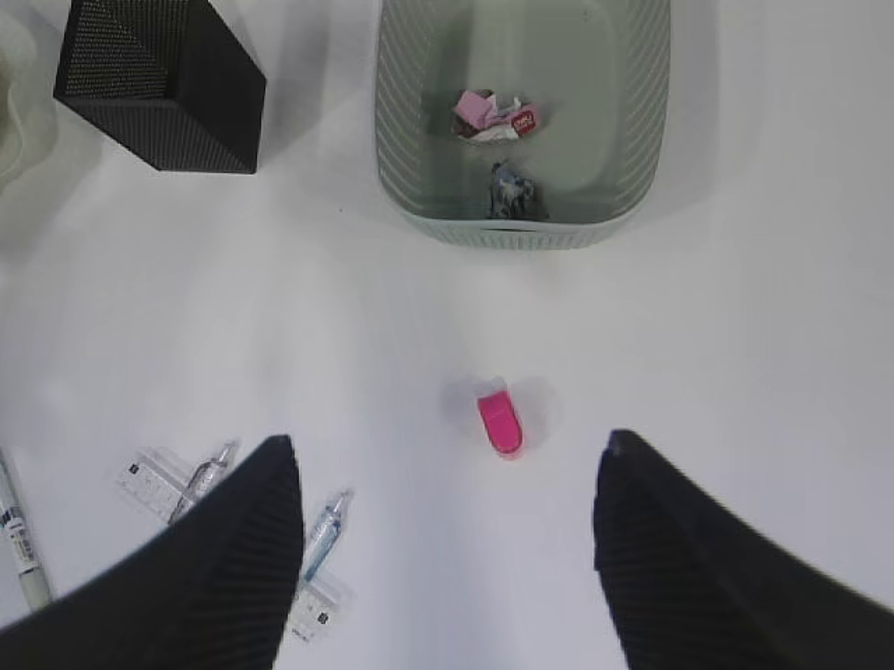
fingers -> the basket @ (588, 59): lateral, vertical, depth? A rough figure will do. Write numbers in words.
four inches to the right, one inch up, fifteen inches forward
Where does the pink sharpener @ (497, 412) sit, left or right, with respect to the gripper?
right
how should the end effector move to reach the pen holder @ (157, 73), relative to itself
A rough figure will do. Write numbers in words.
seven inches to the left, one inch up, sixteen inches forward
if the hand moves 6.1 inches straight ahead, does it still fall short of the pink sharpener @ (497, 412)
Reply YES or NO.
YES
